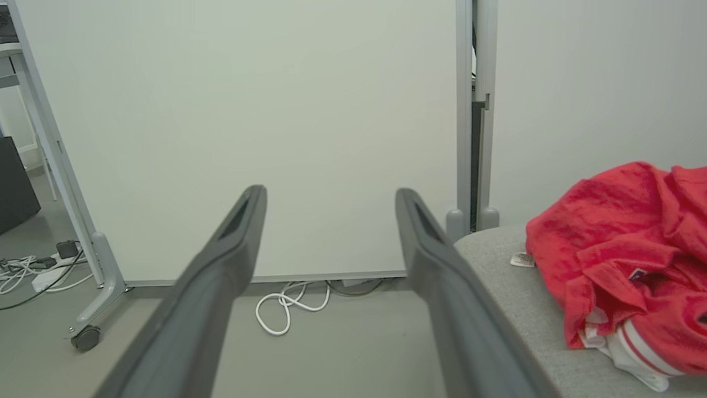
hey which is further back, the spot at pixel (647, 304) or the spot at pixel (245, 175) spot at pixel (245, 175)
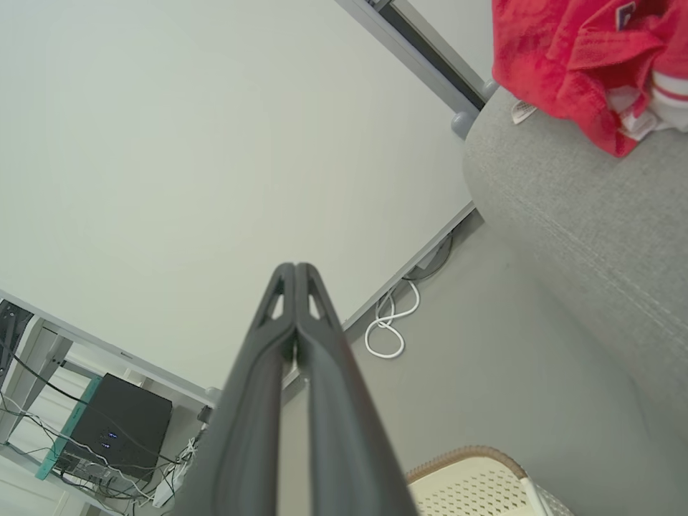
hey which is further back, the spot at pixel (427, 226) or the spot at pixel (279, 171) spot at pixel (427, 226)
